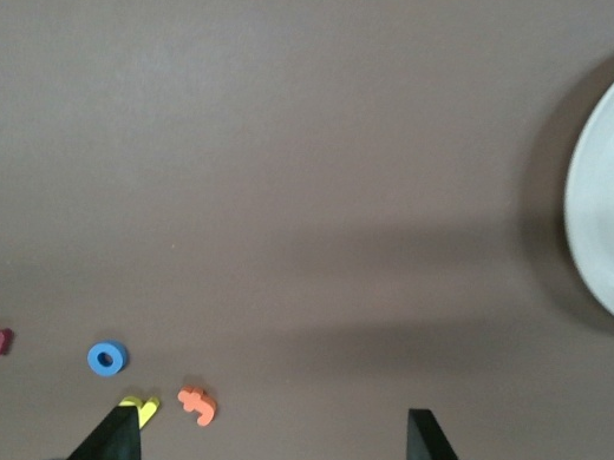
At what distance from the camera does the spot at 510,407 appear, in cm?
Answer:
32.1 centimeters
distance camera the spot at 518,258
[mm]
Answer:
302 millimeters
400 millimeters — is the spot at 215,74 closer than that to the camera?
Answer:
yes
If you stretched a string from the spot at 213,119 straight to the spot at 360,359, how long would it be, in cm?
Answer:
19.0 centimeters
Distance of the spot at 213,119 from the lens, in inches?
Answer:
11.6 inches
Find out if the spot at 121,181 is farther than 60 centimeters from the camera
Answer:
no
